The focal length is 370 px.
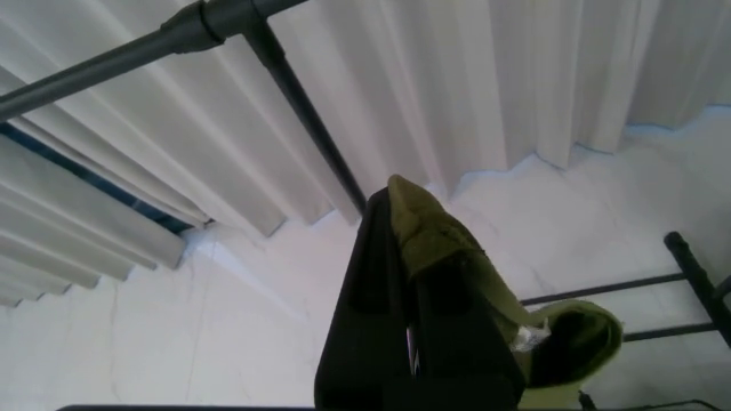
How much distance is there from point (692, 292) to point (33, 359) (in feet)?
8.697

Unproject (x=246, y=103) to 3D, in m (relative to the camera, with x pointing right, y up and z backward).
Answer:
(-0.359, 0.321, -1.124)

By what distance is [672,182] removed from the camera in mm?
1198

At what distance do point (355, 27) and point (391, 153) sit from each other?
1.542 feet

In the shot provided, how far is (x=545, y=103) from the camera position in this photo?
1.165 m

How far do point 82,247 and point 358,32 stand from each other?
155.4cm

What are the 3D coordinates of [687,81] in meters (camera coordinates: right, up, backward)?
(0.976, 0.386, -1.115)

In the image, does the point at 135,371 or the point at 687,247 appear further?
the point at 135,371

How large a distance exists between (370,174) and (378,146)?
0.154 meters

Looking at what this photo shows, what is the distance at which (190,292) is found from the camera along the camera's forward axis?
1639mm

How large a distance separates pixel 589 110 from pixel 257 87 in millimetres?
1039

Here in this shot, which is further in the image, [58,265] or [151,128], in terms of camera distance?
[58,265]

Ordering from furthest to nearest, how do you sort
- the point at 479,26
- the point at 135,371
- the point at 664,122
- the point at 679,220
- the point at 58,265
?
the point at 58,265 → the point at 135,371 → the point at 664,122 → the point at 679,220 → the point at 479,26

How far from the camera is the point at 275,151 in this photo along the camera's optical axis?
129.0 cm

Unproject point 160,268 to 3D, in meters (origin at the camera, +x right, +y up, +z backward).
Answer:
(-0.984, -0.291, -1.781)

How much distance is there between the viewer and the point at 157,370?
1.494 metres

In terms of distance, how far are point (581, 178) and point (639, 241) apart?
278mm

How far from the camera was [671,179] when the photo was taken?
120.2 centimetres

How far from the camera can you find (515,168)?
4.650 ft

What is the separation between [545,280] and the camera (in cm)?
117.6

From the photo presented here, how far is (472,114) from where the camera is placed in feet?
4.000

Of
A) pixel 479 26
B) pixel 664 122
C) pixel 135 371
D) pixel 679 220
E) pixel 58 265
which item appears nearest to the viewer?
pixel 479 26

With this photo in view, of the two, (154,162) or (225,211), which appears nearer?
(154,162)
